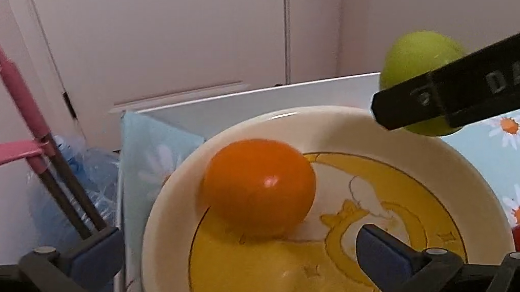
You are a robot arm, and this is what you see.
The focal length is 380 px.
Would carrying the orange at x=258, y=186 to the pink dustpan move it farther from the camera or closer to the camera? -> farther
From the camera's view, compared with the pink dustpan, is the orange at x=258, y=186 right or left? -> right
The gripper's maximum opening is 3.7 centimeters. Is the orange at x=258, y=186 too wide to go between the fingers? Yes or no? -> yes
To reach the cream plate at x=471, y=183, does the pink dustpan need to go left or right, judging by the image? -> right
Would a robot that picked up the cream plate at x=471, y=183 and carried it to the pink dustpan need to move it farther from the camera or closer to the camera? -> farther
